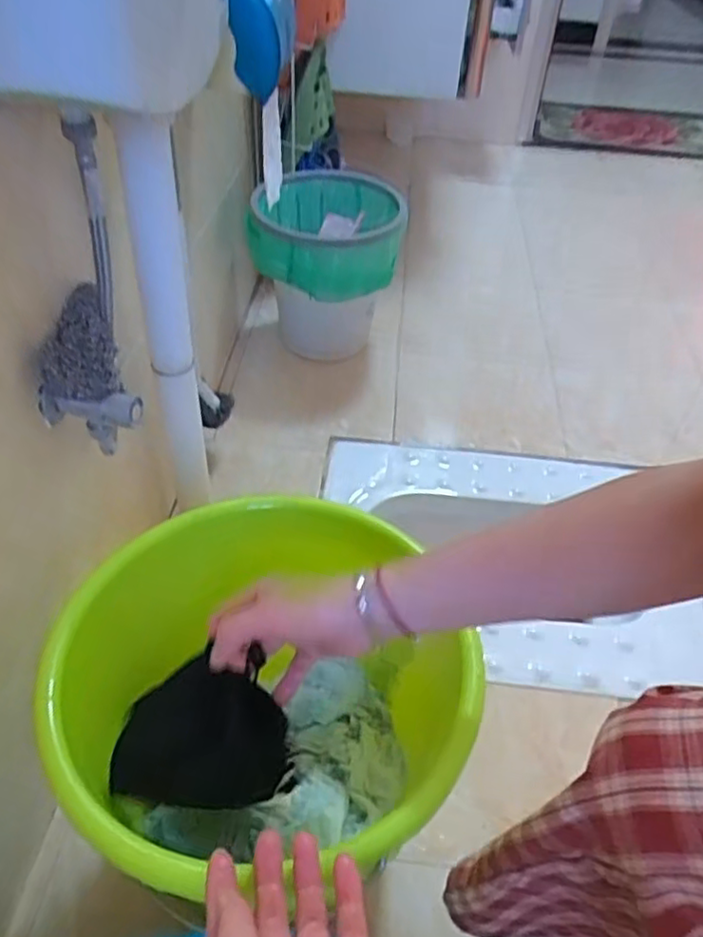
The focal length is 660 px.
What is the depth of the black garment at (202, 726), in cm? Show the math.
Endpoints: (108, 780), (296, 780)
Real size ≈ 14.2 cm
Apparent size = 296 - 108 = 188 px
Depth = focal length * real size / apparent size = 660 * 14.2 / 188 = 49.9 cm
